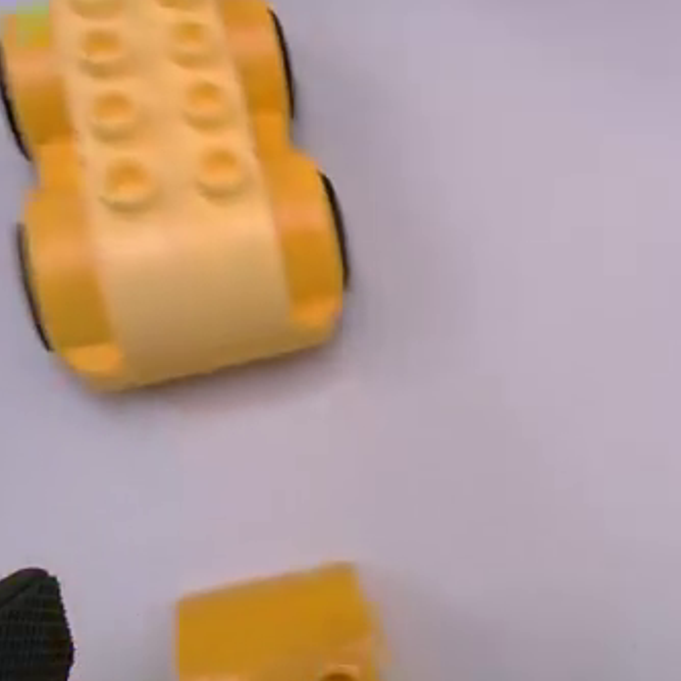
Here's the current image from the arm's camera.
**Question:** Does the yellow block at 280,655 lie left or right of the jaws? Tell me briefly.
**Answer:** The yellow block at 280,655? left.

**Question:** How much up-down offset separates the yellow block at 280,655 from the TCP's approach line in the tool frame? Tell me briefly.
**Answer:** The yellow block at 280,655 is 0.030 m down.

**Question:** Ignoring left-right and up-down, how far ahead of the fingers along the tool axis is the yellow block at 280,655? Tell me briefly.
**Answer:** Roughly 0.020 m.

